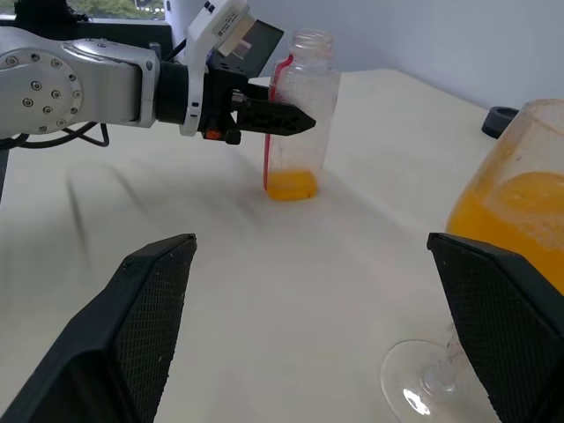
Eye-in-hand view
Q1. Can you tell how far the orange drink at (291, 186) is from the camera? It may not be in the frame, in which case answer "NOT_FOUND".
A1. Approx. 368 mm.

Q2. Please tell me the depth of the spot at pixel (239, 336) as seen from the camera.
A2. Approx. 233 mm.

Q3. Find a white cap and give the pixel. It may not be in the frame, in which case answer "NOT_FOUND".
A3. NOT_FOUND

